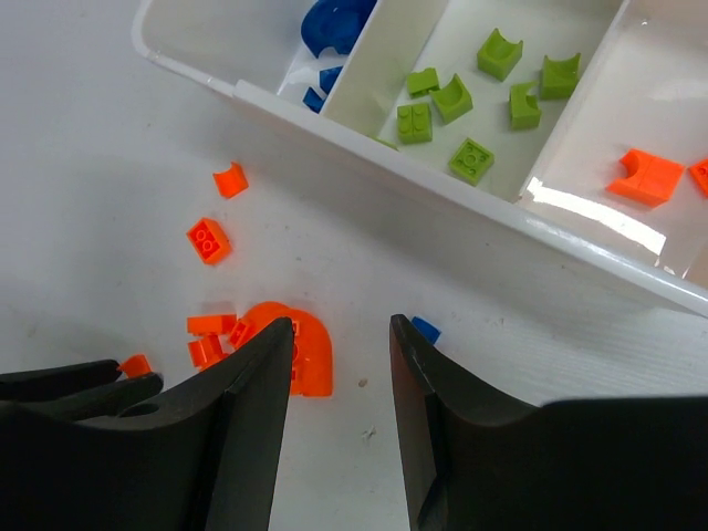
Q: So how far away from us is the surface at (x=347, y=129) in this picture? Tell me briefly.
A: The depth is 147 millimetres.
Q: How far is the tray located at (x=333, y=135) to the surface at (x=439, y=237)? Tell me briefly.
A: Straight line: 100 millimetres.
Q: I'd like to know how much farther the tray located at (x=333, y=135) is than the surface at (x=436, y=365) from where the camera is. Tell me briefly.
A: Roughly 50 millimetres farther from the camera.
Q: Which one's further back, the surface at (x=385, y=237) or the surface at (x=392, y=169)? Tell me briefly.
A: The surface at (x=385, y=237) lies farther out.
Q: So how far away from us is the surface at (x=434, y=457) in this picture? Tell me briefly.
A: Approximately 63 millimetres.
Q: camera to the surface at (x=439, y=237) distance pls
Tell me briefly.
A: Looks like 229 millimetres.
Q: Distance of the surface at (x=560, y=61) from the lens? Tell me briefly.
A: It's roughly 204 millimetres from the lens.
